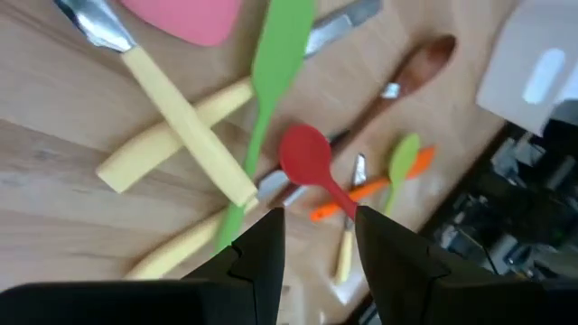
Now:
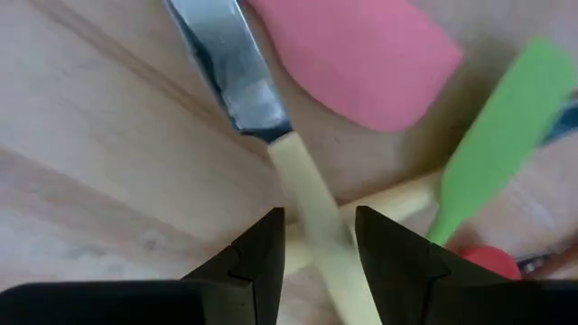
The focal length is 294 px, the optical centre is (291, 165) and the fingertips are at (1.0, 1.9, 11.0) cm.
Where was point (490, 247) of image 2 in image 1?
[309, 127]
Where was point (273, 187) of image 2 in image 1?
[132, 94]
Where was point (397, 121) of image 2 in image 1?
[212, 36]
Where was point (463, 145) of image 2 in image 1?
[259, 49]
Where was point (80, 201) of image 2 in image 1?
out of view
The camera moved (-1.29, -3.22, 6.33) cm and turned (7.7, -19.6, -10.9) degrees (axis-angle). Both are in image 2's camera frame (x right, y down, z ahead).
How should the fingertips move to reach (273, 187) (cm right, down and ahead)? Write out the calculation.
Match in image 1: (132, 94)
Lens distortion: small
With the camera's turn undone = (132, 94) rotated by (-7.7, 19.6, 10.9) degrees = (258, 124)
Disparity in y = 124 - 187 = -63 px
Pixels from centre = 124 - 165 = -41 px
Depth = (focal length * move down - pixels from centre * move ahead) / disparity = (294 * (-3.22) - (-41) * 6.33) / (-63) = (-946.68 - (-259.53)) / (-63) = -687.15 / (-63) = 10.9 cm
Right of the camera = (x - centre x) * depth / focal length = (273 - 291) * 10.9 / 294 = -0.7 cm
Down from the camera = (y - centre y) * depth / focal length = (187 - 165) * 10.9 / 294 = 0.8 cm
From the fingertips = (right, down, depth) - fingertips = (-0.7, 0.8, 10.9) - (1.0, 1.9, 11.0) = (-1.7, -1.1, -0.1) cm
If I closed now, would that point be between the fingertips? maybe
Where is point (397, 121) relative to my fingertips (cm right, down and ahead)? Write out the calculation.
Match in image 1: (212, 36)
Lens distortion: small
With the camera's turn undone = (212, 36) rotated by (-7.7, 19.6, 10.9) degrees = (336, 80)
Disparity in x = 336 - 397 = -61 px
Pixels from centre = 336 - 291 = 45 px
Depth = (focal length * move right - pixels from centre * move ahead) / disparity = (294 * (-1.29) - 45 * 6.33) / (-61) = (-379.26 - 284.85) / (-61) = -664.11 / (-61) = 10.9 cm
Right of the camera = (x - centre x) * depth / focal length = (397 - 291) * 10.9 / 294 = 3.9 cm
Down from the camera = (y - centre y) * depth / focal length = (121 - 165) * 10.9 / 294 = -1.6 cm
From the fingertips = (right, down, depth) - fingertips = (3.9, -1.6, 10.9) - (1.0, 1.9, 11.0) = (2.9, -3.5, -0.1) cm
If I closed now, would that point be between the fingertips? no
